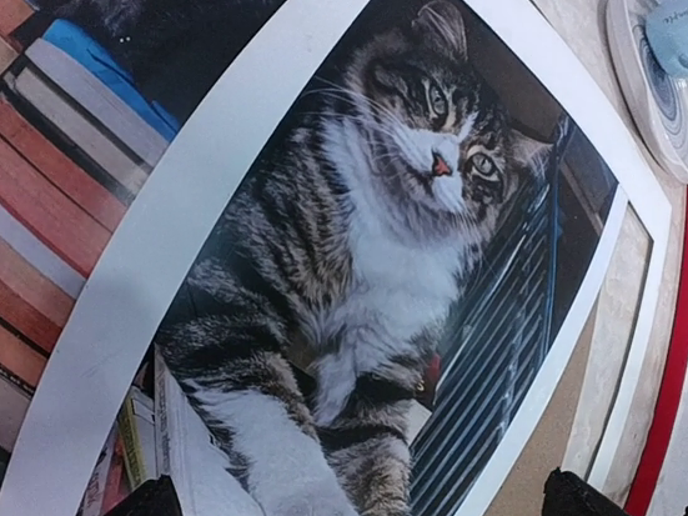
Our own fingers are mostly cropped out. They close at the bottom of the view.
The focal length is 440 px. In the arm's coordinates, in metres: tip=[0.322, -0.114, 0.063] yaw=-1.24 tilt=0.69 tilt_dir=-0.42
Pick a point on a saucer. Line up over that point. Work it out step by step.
Saucer: pixel (667, 105)
Going straight down, the gripper lands at: (281, 447)
Gap right in the image ≈ 0.341 m
Gap up in the image ≈ 0.212 m
Image right, in the arm's axes = (cos(yaw), sin(yaw)) = (cos(-1.24), sin(-1.24)) = (0.325, -0.946)
Image up, in the arm's axes = (-sin(yaw), cos(yaw)) = (0.946, 0.325)
Move = gap right × image right + gap up × image up = 0.341 × (0.325, -0.946) + 0.212 × (0.946, 0.325) = (0.311, -0.254) m
Goal = tip + move = (0.322, -0.114) + (0.311, -0.254) = (0.633, -0.368) m
Length of the move = √(0.311² + (-0.254)²) = 0.402 m
Already lined up (within 0.02 m)? 0.402 ≥ 0.02, so no
